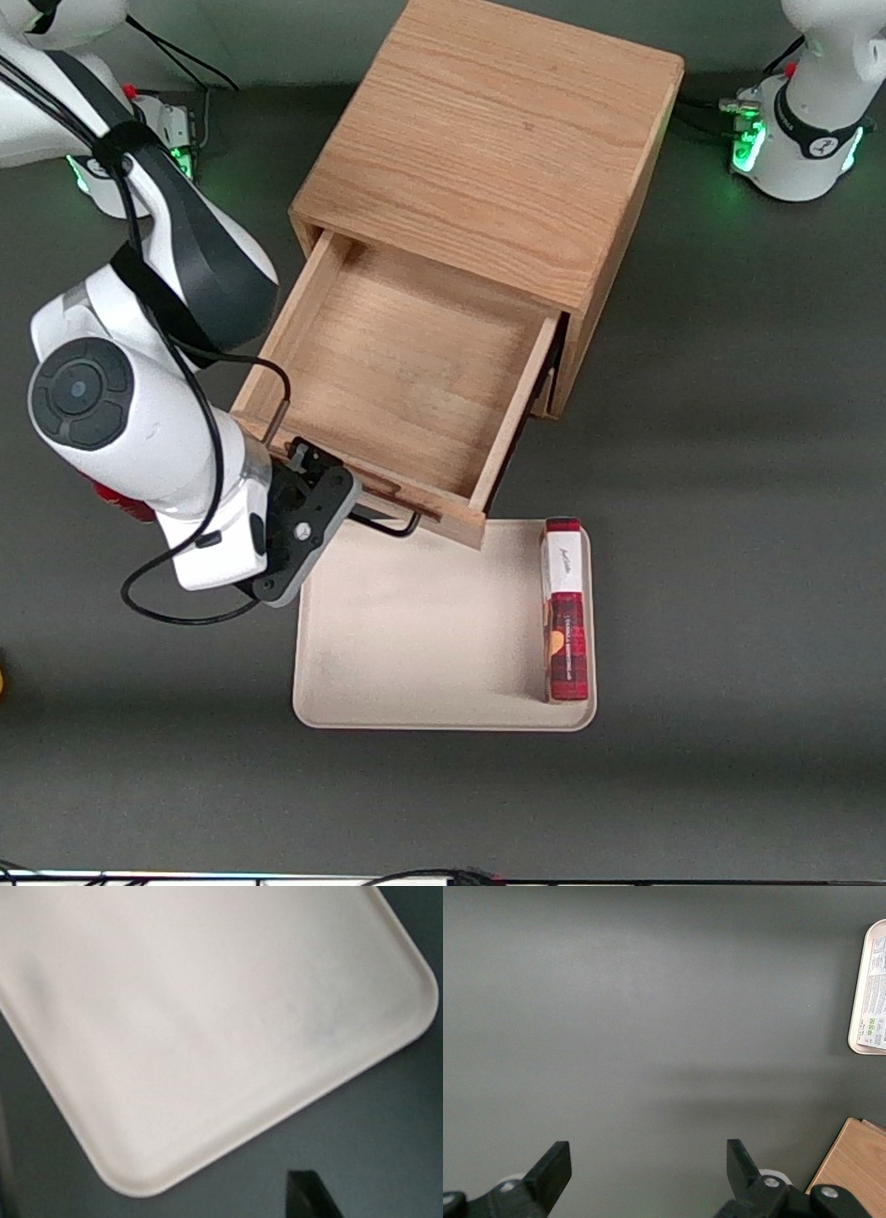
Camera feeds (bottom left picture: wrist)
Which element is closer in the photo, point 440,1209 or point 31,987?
point 31,987

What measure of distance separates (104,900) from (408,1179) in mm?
290

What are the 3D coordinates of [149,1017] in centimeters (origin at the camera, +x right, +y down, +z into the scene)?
(-5.2, -2.5, 41.9)

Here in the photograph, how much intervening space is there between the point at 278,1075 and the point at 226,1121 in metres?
0.049

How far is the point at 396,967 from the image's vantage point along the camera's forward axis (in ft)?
1.381

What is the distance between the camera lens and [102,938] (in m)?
0.412

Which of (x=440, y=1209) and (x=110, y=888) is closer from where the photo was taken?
(x=110, y=888)

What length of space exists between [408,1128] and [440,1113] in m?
0.024

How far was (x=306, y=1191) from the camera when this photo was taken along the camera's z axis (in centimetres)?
13.3

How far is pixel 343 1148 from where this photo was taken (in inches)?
17.12

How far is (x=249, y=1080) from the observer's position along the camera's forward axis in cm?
42.7

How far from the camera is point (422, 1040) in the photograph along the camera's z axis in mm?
428

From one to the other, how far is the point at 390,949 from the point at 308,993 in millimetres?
64

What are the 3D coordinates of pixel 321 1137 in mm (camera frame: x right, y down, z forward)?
(69, 59, 434)

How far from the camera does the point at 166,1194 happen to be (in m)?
0.434

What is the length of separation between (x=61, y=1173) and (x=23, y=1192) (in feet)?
0.107

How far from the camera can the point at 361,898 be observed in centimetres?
41.5

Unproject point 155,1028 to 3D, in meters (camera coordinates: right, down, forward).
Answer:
(-0.047, -0.017, 0.420)

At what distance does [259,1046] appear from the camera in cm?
42.4
